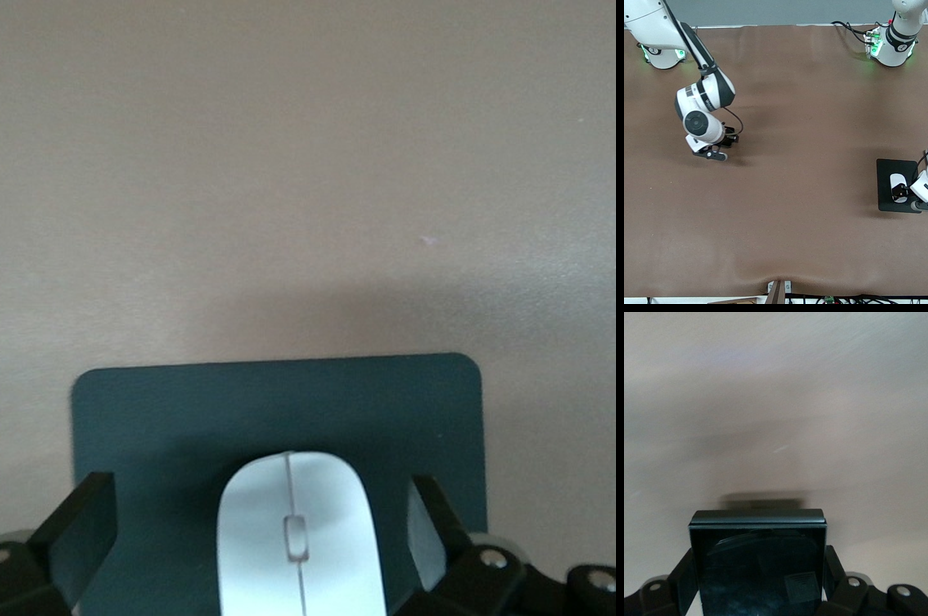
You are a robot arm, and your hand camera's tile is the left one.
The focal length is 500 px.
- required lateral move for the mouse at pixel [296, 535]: right
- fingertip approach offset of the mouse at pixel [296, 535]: 1 cm
